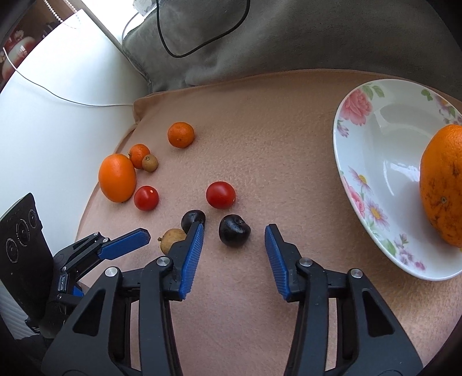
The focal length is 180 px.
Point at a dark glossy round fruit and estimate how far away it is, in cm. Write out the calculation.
Position in the image: (233, 230)
Endpoints: (221, 219), (244, 242)
Span in the image = √((244 - 221)² + (242 - 219)²) = 33 px
Real span ≈ 2.4 cm
Depth = focal length · real span / span in the image = 180 · 2.4 / 33 = 13.1 cm
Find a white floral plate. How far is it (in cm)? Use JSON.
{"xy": [369, 165], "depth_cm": 10.1}
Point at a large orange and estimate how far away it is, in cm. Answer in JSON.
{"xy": [116, 175], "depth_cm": 21.7}
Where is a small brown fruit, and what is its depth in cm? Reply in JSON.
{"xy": [173, 235], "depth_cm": 13.8}
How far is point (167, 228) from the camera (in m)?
0.18
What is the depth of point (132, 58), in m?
0.28
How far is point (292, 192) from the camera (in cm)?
13.6
